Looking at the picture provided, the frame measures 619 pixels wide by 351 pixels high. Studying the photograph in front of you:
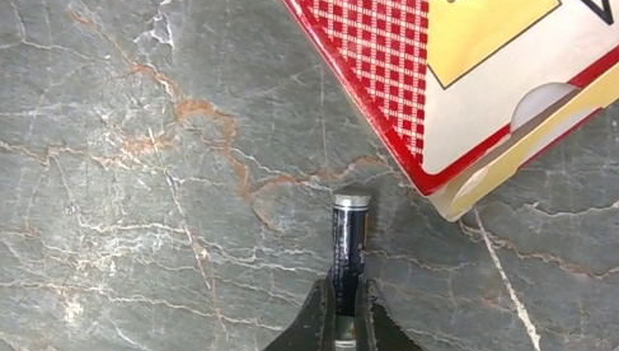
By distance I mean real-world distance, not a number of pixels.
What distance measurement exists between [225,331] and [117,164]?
0.179ft

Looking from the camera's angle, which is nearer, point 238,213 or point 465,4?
point 465,4

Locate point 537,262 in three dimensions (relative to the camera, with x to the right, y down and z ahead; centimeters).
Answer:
(6.4, 2.4, 14.7)

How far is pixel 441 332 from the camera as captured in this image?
15.2 cm

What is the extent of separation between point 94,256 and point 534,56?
0.125 m

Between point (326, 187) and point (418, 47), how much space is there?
1.79 inches

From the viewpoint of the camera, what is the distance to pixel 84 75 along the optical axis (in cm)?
14.9

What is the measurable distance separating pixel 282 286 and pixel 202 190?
0.034m

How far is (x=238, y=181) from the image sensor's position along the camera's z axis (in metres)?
0.150

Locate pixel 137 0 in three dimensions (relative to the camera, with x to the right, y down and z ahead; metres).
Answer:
(-0.042, -0.043, 0.146)

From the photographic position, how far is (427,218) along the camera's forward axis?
0.148m

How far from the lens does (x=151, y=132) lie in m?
0.150

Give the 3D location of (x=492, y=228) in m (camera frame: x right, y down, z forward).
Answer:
(0.050, 0.014, 0.147)

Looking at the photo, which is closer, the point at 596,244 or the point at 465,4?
the point at 465,4

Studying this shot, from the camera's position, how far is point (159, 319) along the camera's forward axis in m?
0.157

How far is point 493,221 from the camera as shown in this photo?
0.147 m

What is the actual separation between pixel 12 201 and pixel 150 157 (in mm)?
41

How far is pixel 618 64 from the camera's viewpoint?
0.118 m

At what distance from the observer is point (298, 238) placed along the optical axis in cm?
15.1

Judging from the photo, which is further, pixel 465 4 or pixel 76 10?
pixel 76 10
